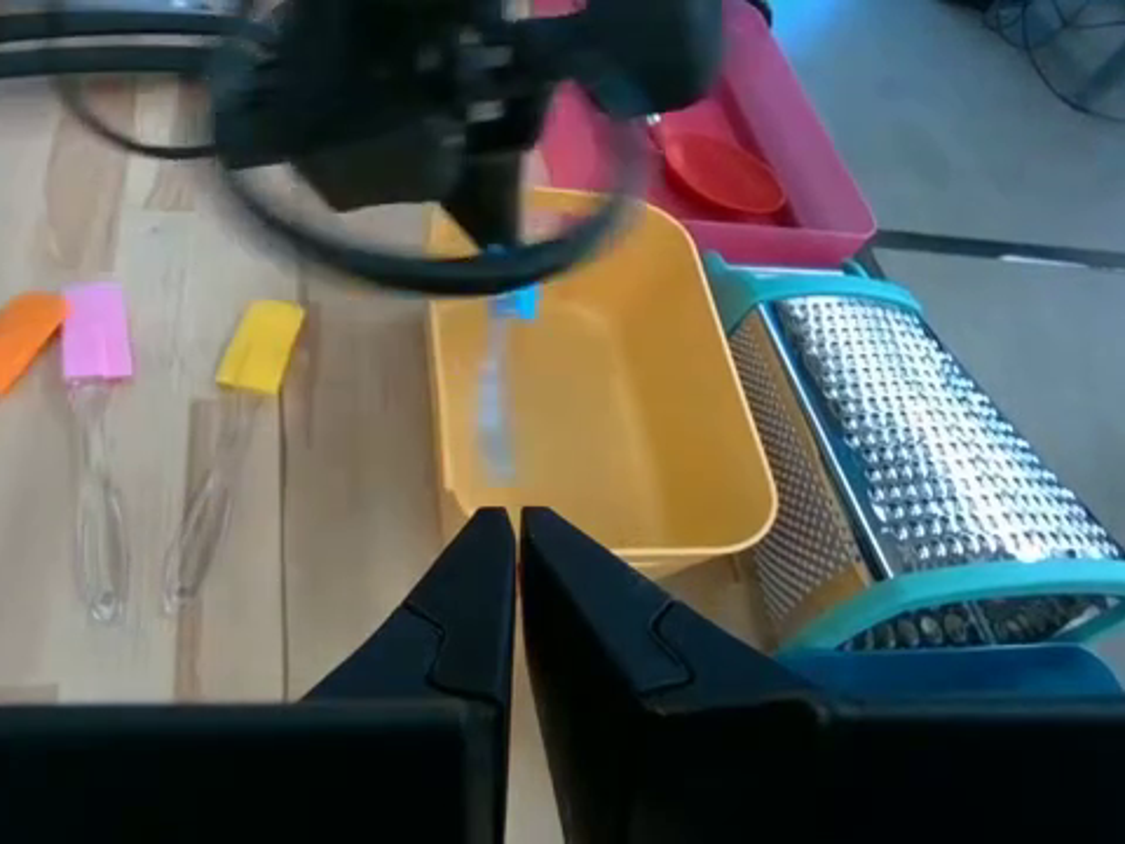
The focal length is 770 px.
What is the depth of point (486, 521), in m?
0.099
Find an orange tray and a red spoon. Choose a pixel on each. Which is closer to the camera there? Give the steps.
Orange tray: at (638, 455), depth ~ 41.6 cm
Red spoon: at (718, 172), depth ~ 54.8 cm
Comparison: 41.6 < 54.8
Closer to the camera: orange tray
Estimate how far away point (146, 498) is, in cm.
35.1
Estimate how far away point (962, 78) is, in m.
2.653
